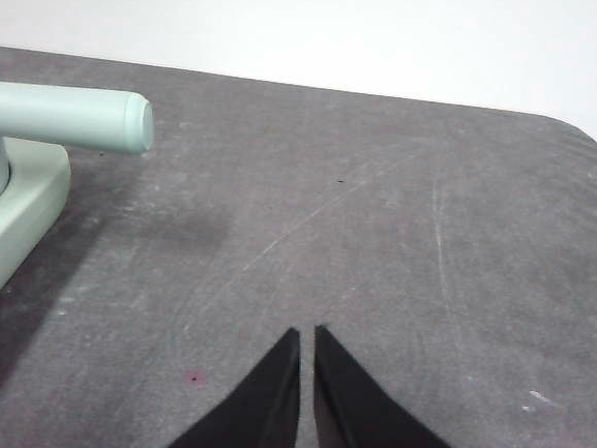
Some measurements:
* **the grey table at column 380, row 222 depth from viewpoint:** 40.2 cm
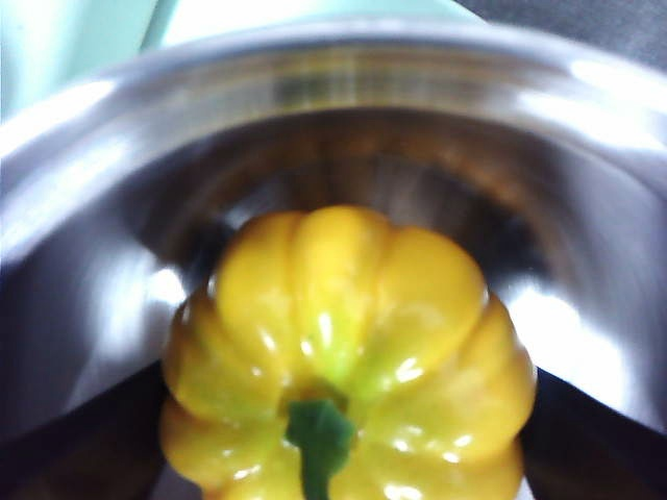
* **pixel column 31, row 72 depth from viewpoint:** 16.4 cm
